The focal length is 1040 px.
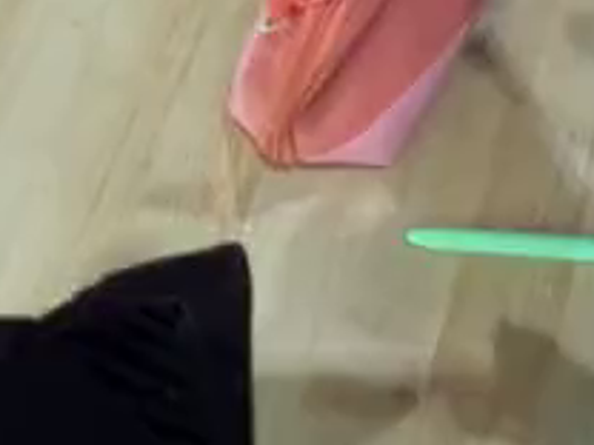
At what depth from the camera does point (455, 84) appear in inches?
18.09

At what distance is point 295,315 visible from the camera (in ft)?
1.41

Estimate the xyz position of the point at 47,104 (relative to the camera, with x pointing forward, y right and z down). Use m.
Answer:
(0.458, -0.112, -0.053)

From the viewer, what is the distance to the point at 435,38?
1.362 ft

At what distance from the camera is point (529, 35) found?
1.530 ft

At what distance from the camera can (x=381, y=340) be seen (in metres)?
0.43

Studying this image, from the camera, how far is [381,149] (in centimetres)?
43.6

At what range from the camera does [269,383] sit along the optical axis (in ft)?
1.39

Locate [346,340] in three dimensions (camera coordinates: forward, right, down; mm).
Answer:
(428, 20, 48)

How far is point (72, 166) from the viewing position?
0.45m

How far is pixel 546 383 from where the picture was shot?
423 millimetres

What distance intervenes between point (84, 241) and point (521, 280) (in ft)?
0.60

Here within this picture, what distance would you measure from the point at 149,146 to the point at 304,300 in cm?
9.6

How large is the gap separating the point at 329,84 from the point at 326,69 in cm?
1.2

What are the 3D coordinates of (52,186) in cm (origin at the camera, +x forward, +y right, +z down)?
(44.7, -10.6, -1.6)

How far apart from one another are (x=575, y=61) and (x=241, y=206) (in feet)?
0.53
